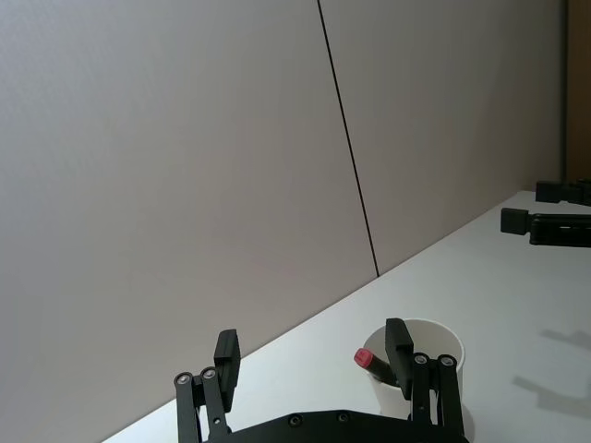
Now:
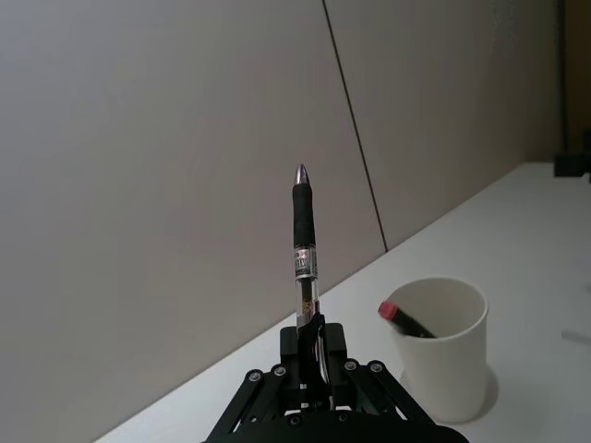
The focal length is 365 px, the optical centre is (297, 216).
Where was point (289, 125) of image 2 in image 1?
[284, 150]
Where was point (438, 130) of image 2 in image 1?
[435, 156]
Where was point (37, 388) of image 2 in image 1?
[20, 404]
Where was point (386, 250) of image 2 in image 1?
[377, 275]
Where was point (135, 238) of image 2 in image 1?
[124, 259]
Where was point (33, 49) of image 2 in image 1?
[31, 75]
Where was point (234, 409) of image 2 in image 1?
on the gripper
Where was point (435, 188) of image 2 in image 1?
[430, 214]
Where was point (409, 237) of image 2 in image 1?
[402, 262]
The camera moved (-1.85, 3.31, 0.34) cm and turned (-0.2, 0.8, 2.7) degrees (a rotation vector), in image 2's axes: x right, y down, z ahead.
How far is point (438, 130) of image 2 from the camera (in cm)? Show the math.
Same point in image 1: (435, 156)
Lens distortion: small
With the camera's turn undone = (435, 156) rotated by (0.2, -0.8, -2.7) degrees = (426, 149)
Disparity in y = 149 - 130 = 19 px
Pixels from centre = 149 - 216 = -67 px
Depth = (focal length * move down - pixels from centre * move ahead) / disparity = (365 * 3.31 - (-67) * 0.34) / 19 = (1208.15 - (-22.78)) / 19 = 1230.93 / 19 = 64.8 cm
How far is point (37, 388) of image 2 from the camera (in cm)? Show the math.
Same point in image 1: (20, 404)
Lens distortion: small
With the camera's turn undone = (20, 404) rotated by (0.2, -0.8, -2.7) degrees = (22, 417)
Disparity in y = 417 - 388 = 29 px
Pixels from centre = 417 - 216 = 201 px
Depth = (focal length * move down - pixels from centre * move ahead) / disparity = (365 * 3.31 - 201 * 0.34) / 29 = (1208.15 - 68.34) / 29 = 1139.81 / 29 = 39.3 cm
